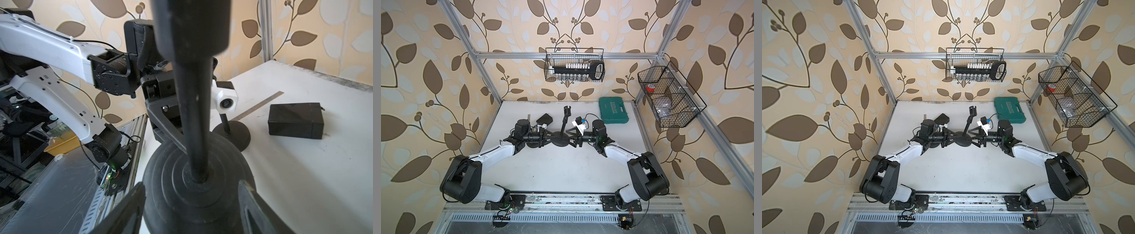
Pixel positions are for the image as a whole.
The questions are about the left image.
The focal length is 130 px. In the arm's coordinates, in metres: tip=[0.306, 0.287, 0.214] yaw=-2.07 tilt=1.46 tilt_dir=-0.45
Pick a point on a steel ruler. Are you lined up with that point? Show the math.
Steel ruler: at (260, 105)
Spot straight below the gripper: (197, 200)
Offset right in the picture ≈ 0.174 m
Offset up in the picture ≈ 0.335 m
Picture right, in the arm's axes = (cos(yaw), sin(yaw)) = (cos(-2.07), sin(-2.07)) = (-0.479, -0.878)
Picture up, in the arm's axes = (-sin(yaw), cos(yaw)) = (0.878, -0.479)
Move = offset right · picture right + offset up · picture up = 0.174 · (-0.479, -0.878) + 0.335 · (0.878, -0.479) = (0.211, -0.313) m
Goal = tip + move = (0.306, 0.287) + (0.211, -0.313) = (0.517, -0.026) m
Distance to move = √(0.211² + (-0.313)²) = 0.377 m
Lined up (within 0.02 m)? 0.377 ≥ 0.02, so no
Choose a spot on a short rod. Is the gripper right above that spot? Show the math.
Short rod: at (234, 131)
Spot straight below the gripper: (197, 200)
Offset right in the picture ≈ 0.064 m
Offset up in the picture ≈ 0.242 m
Picture right, in the arm's axes = (cos(yaw), sin(yaw)) = (cos(-2.07), sin(-2.07)) = (-0.479, -0.878)
Picture up, in the arm's axes = (-sin(yaw), cos(yaw)) = (0.878, -0.479)
Move = offset right · picture right + offset up · picture up = 0.064 · (-0.479, -0.878) + 0.242 · (0.878, -0.479) = (0.182, -0.172) m
Goal = tip + move = (0.306, 0.287) + (0.182, -0.172) = (0.488, 0.115) m
Distance to move = √(0.182² + (-0.172)²) = 0.250 m
Lined up (within 0.02 m)? 0.250 ≥ 0.02, so no
